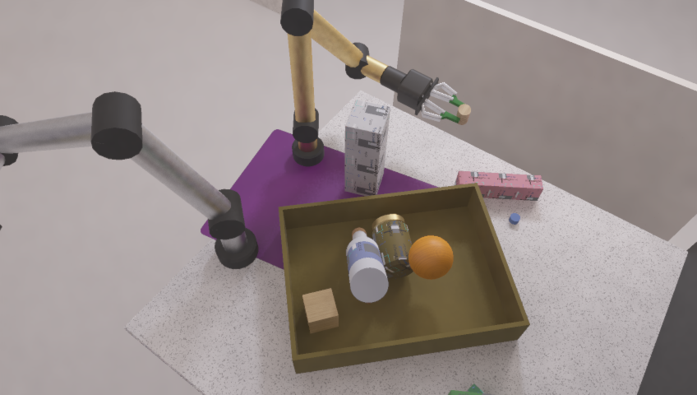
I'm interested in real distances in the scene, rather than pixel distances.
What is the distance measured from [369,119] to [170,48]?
6.894 ft

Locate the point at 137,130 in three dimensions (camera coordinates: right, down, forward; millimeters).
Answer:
(-275, -87, 658)

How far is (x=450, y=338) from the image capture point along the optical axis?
84.2cm

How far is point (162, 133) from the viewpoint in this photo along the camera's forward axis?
7.659 ft

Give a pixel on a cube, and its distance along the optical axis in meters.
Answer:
(320, 310), 0.879 meters

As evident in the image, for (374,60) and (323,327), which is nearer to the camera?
(323,327)

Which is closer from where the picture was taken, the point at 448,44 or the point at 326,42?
the point at 326,42

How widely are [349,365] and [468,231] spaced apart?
366 millimetres

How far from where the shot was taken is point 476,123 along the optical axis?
1.403m

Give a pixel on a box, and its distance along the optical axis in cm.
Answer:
(504, 184), 105.3 cm

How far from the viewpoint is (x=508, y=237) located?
1.032m

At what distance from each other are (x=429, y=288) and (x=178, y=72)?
6.809ft

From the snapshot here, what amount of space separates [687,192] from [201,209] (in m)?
1.070

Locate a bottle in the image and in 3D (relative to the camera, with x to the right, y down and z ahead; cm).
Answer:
[366,267], at (2.7, 10.9, 78.6)

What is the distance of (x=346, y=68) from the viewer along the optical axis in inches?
43.05

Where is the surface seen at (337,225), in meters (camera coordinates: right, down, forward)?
(-0.023, 0.057, 1.042)

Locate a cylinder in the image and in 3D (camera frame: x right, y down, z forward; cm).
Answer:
(463,113), at (23.6, -17.0, 103.1)

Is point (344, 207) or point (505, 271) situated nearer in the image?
point (505, 271)

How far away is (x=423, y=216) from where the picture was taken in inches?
41.54

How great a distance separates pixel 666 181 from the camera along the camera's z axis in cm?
117.2

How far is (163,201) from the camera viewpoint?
2.118 meters
